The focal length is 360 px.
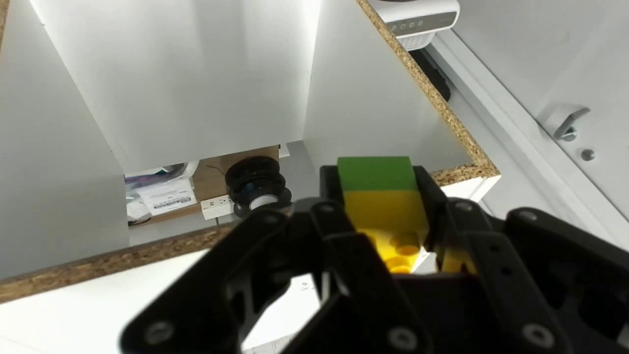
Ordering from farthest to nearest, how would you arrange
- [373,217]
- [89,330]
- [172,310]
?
[89,330], [373,217], [172,310]

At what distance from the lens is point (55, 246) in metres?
0.285

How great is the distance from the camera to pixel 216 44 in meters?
0.445

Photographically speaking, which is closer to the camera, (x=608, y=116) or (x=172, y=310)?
(x=172, y=310)

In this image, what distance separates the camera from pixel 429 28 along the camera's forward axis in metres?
1.316

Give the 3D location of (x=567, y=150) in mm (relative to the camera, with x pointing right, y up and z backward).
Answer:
(837, 94, -1202)

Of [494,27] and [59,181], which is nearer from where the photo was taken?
[59,181]

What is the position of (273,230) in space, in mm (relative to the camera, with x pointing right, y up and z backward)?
(-13, -16, -111)

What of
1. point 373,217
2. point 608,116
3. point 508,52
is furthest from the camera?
point 508,52

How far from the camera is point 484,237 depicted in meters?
0.100

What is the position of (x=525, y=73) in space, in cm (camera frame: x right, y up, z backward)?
(73.8, 37.1, -127.4)

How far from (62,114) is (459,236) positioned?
1.329ft

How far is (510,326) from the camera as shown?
2.70 inches

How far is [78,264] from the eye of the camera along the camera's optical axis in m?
0.180

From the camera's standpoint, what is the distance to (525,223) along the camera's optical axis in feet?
0.376

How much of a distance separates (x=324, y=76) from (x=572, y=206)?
3.427 ft

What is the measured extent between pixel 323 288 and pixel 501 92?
57.12 inches

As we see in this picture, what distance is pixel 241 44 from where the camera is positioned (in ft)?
1.492

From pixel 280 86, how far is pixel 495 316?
49.2cm

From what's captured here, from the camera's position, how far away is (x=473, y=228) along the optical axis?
0.114m

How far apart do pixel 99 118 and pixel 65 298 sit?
1.184 ft

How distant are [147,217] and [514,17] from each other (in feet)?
4.716

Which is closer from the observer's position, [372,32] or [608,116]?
[372,32]
